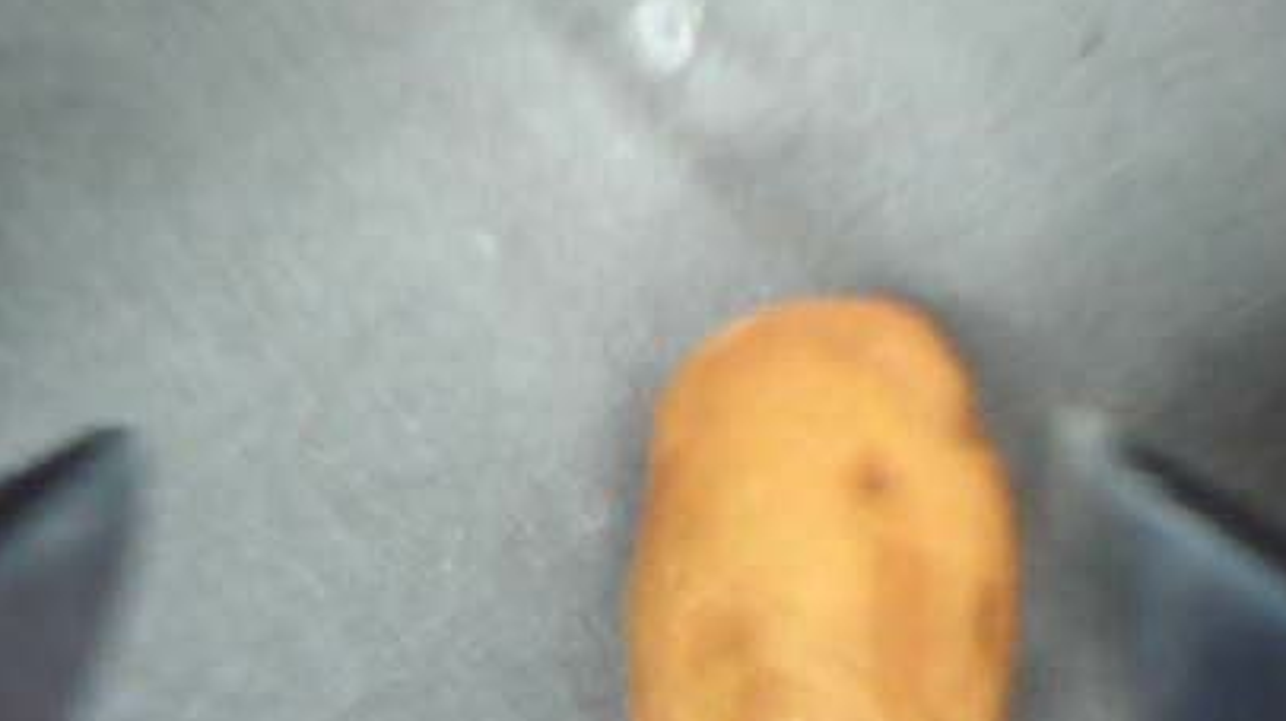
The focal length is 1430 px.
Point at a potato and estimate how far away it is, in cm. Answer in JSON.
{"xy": [817, 595], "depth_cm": 20.7}
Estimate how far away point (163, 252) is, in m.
0.27
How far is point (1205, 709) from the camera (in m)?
0.11
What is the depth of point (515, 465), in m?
0.26
